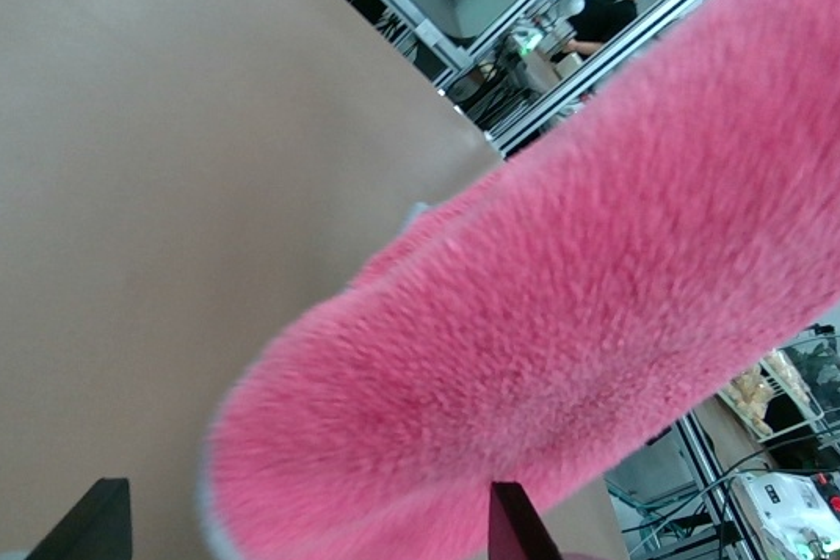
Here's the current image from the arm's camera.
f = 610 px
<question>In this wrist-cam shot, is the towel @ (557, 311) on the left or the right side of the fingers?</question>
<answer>Right, that's it.</answer>
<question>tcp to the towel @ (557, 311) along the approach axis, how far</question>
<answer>0.3 inches or so.</answer>
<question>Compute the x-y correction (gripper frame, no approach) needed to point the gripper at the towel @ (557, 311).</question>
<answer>Move the gripper 2.7 inches right and 1.9 inches up.</answer>
